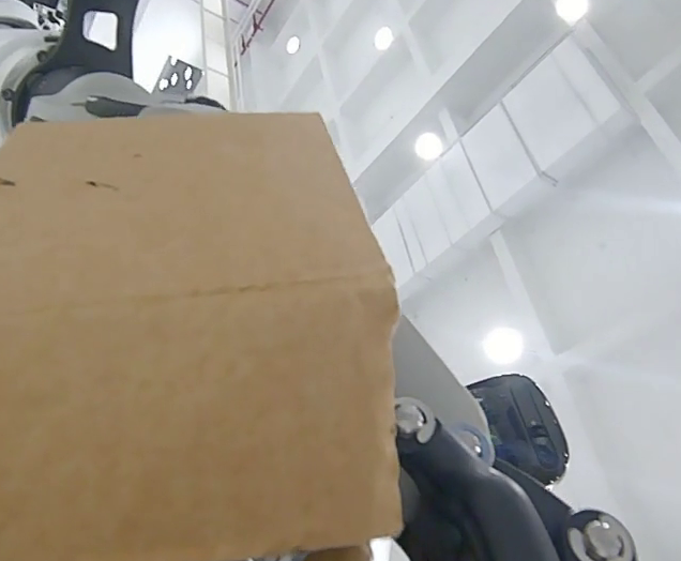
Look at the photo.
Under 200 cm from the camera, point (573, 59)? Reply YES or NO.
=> NO.
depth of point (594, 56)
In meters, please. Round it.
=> 4.53 m.
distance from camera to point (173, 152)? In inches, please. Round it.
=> 4 in.
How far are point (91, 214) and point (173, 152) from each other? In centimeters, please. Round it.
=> 3 cm.
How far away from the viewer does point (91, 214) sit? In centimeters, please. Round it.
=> 9 cm.
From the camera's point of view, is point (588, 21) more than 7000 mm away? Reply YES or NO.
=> NO.
